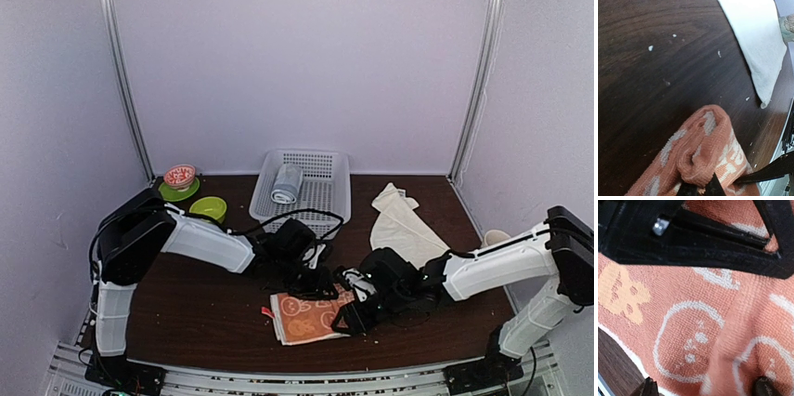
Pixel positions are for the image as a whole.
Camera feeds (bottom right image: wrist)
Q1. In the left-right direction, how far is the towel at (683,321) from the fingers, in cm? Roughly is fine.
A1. left 1 centimetre

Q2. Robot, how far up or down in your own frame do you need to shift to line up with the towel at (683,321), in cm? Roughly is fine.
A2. up 3 centimetres

